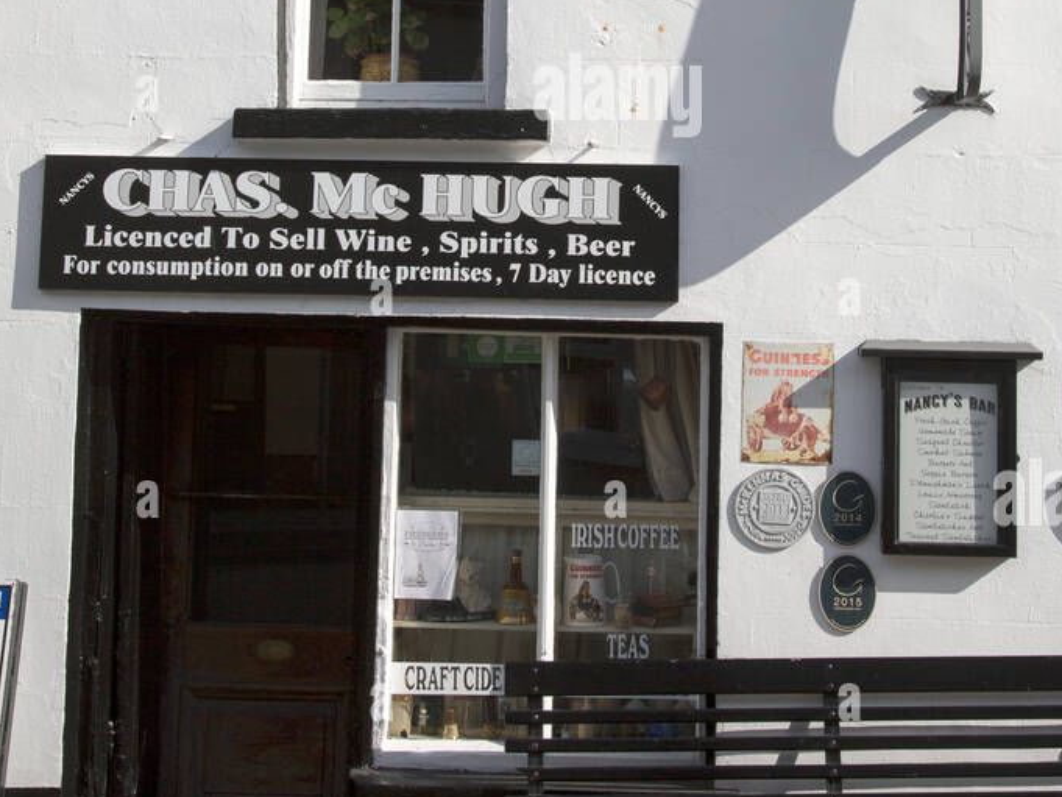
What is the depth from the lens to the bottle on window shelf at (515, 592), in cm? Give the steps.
Edges: (515, 548), (515, 626)
Real size parallel to the image plane ≈ 32.6 cm
Apparent size = 626 - 548 = 78 px
Focal length ≈ 1680 px
Depth = focal length · real size / apparent size = 1680 · 32.6 / 78 = 702.2 cm
